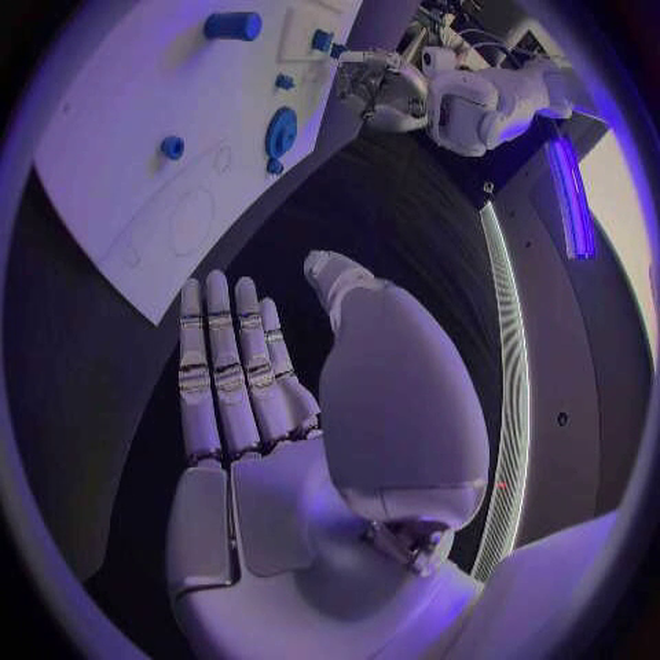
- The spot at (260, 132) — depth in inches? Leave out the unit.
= 6.8
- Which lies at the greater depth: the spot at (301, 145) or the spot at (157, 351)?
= spot at (301, 145)
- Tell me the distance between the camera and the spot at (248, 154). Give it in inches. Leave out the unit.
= 7.0
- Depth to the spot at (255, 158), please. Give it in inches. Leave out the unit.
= 7.7
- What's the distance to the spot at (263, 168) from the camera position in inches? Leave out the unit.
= 9.0
